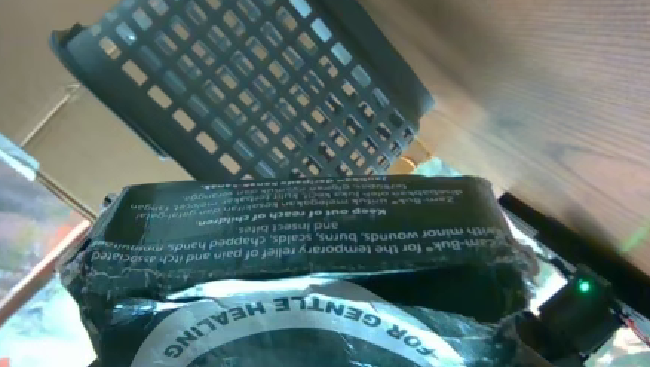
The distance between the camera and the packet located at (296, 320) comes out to 7.3 cm.
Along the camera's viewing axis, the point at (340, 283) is 7.1 cm out.
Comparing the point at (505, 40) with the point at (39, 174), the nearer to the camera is the point at (505, 40).
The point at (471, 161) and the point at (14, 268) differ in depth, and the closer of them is the point at (471, 161).
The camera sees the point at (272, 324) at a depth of 7.3 cm.
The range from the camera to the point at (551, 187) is 49.3 cm.
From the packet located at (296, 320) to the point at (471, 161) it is 69.6 cm.
